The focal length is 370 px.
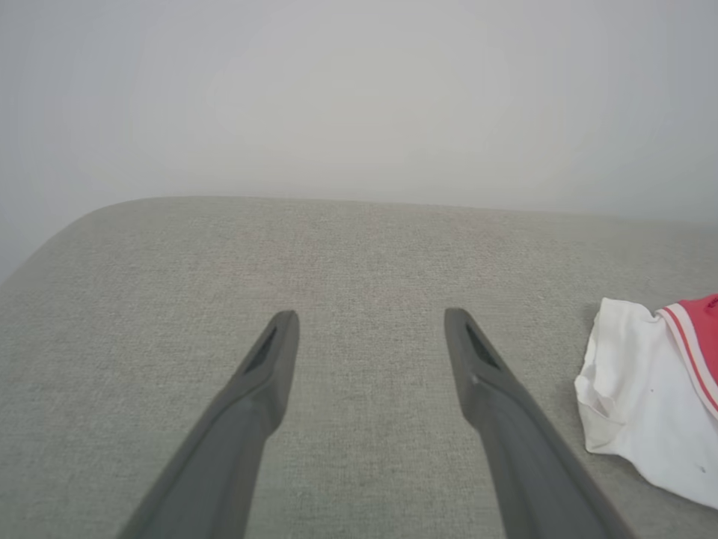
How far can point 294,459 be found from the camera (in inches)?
7.62

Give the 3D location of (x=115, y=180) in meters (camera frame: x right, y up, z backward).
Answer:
(-0.350, 0.129, -0.539)

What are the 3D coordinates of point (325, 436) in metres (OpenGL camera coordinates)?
(-0.017, -0.090, -0.201)

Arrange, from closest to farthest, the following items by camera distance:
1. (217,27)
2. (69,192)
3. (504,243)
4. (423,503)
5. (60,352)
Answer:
(423,503) → (60,352) → (504,243) → (217,27) → (69,192)

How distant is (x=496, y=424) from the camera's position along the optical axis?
0.218 feet

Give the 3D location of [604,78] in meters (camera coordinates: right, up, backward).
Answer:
(0.343, 0.266, -0.474)

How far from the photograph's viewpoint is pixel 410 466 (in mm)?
189

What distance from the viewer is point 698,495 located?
16.9 centimetres

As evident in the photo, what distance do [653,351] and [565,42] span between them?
16.48 inches

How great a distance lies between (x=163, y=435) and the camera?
0.205 m

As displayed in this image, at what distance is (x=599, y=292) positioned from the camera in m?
0.277

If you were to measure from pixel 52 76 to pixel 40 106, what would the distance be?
4.8cm

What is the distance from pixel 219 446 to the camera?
0.210 feet

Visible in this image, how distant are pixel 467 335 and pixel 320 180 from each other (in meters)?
0.495

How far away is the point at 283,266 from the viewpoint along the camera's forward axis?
317 mm

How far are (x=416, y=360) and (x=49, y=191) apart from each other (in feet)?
1.989

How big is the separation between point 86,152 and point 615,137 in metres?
0.770

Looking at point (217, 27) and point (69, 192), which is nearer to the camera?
point (217, 27)

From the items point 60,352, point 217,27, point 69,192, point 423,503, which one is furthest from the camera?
point 69,192

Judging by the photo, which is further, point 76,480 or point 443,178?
point 443,178

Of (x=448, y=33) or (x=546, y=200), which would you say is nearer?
(x=448, y=33)

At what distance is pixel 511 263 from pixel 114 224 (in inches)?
15.47

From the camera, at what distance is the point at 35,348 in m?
0.252
